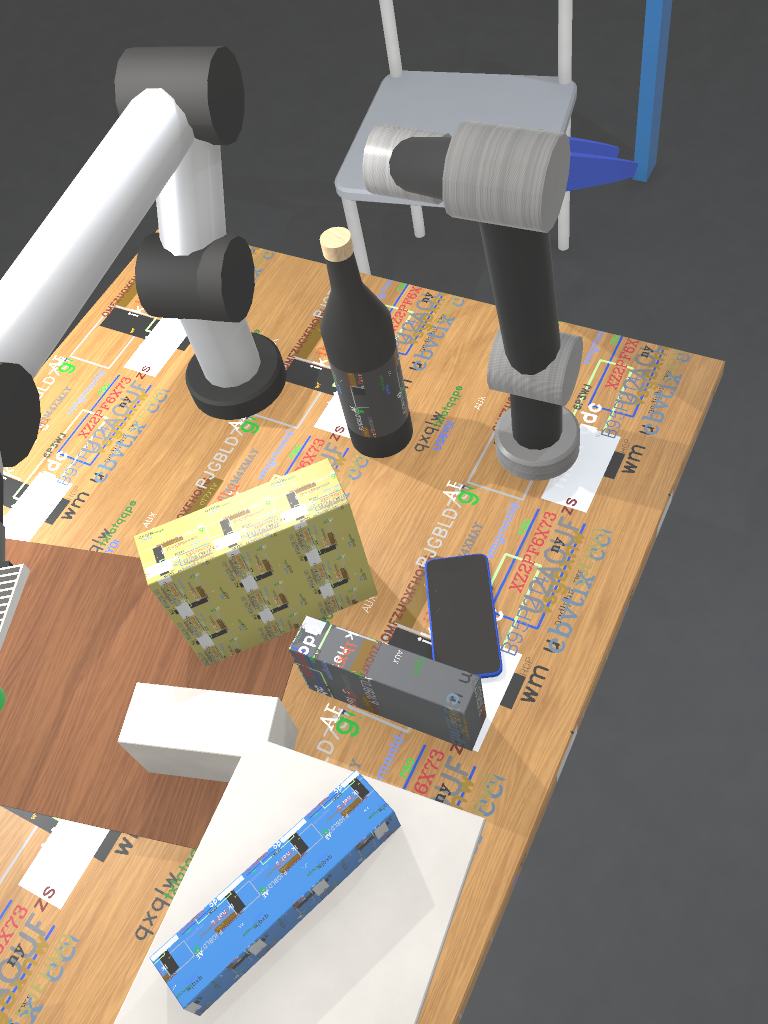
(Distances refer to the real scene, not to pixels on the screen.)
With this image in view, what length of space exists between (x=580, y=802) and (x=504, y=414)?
34.37 inches

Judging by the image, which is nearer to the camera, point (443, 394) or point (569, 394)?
point (569, 394)

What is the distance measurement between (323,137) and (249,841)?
2536 millimetres

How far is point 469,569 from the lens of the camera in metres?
1.042

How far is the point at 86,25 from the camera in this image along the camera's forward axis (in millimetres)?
3438

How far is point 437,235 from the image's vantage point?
256.3cm

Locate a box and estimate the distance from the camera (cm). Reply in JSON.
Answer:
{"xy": [274, 894], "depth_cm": 66.7}

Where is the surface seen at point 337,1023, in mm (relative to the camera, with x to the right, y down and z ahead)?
(-31, 341, 650)

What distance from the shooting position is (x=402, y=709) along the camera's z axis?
925mm

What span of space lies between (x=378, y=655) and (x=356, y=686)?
0.148 feet

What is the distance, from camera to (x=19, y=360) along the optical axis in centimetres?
88.3

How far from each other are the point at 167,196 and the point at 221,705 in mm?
537

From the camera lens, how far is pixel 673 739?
173.6 centimetres

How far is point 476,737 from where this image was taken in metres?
0.940

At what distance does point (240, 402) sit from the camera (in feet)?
3.911

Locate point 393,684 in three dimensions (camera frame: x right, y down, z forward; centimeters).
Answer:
(0.9, 15.7, 88.7)

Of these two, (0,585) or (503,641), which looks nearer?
(0,585)

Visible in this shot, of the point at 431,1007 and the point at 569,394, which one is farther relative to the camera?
the point at 569,394
